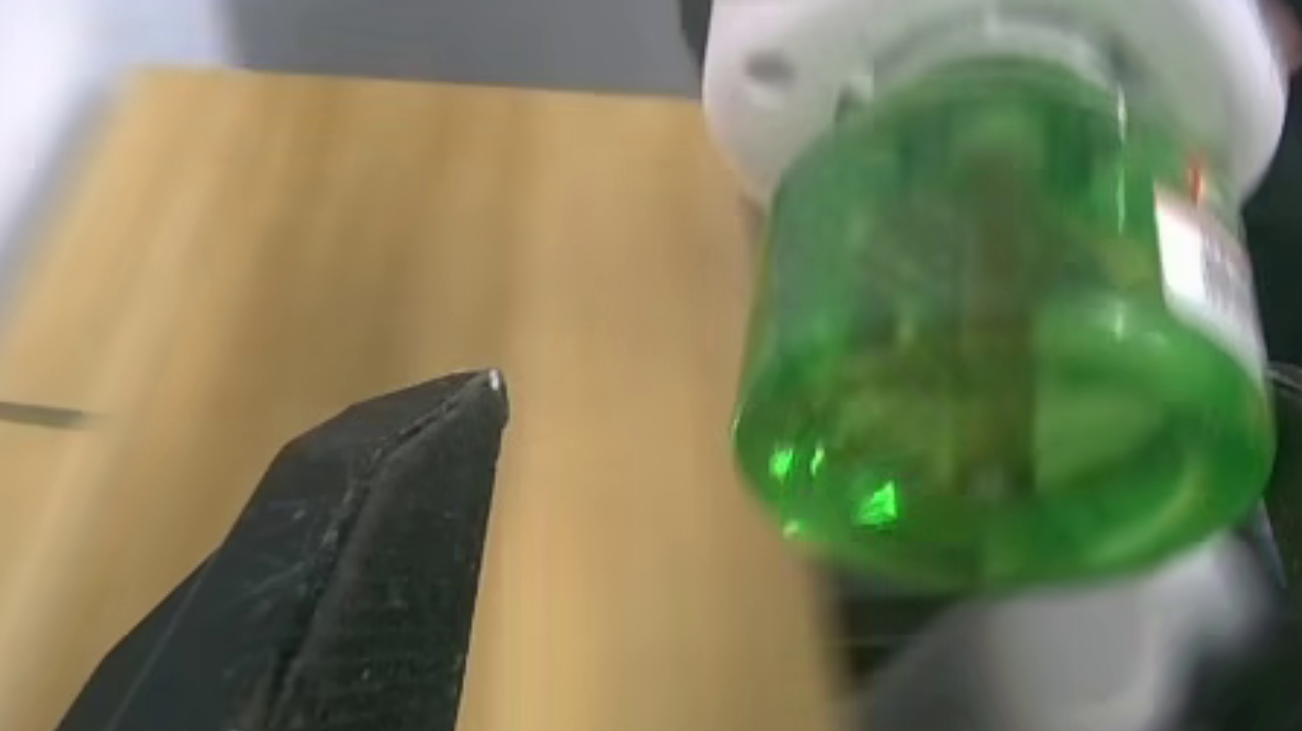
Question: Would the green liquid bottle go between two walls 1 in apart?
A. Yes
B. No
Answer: B.

